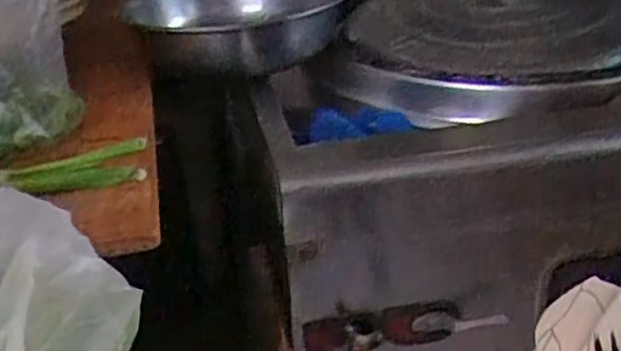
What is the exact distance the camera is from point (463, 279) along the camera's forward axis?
895mm

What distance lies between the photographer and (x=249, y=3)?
4.048 feet

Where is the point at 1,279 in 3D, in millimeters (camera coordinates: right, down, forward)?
(-208, 70, 483)

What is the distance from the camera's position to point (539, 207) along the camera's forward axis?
865 mm

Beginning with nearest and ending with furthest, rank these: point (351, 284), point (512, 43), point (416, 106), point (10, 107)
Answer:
1. point (10, 107)
2. point (351, 284)
3. point (416, 106)
4. point (512, 43)

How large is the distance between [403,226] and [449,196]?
0.063 meters

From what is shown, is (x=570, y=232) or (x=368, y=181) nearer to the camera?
(x=368, y=181)

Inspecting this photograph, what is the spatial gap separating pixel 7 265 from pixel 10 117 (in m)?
0.300

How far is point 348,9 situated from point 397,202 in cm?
42.7

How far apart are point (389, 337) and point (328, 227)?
7.49 inches

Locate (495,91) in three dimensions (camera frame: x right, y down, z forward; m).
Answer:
(0.252, -0.114, 0.983)

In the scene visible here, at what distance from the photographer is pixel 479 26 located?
1145 mm

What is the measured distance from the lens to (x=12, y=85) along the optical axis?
760 millimetres

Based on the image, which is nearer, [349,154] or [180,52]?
[349,154]

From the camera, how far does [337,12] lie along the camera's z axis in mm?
1050

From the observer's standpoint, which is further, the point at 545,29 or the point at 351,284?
the point at 545,29

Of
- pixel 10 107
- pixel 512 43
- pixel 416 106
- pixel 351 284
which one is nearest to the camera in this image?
pixel 10 107

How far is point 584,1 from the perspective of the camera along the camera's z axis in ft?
4.262

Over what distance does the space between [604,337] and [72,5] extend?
37.03 inches

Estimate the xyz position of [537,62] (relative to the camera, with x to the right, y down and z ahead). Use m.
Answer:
(0.364, -0.181, 1.155)

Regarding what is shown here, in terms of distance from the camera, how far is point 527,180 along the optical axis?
2.752 feet

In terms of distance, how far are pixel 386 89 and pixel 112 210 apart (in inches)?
18.96

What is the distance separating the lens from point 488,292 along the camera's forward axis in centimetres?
90.8
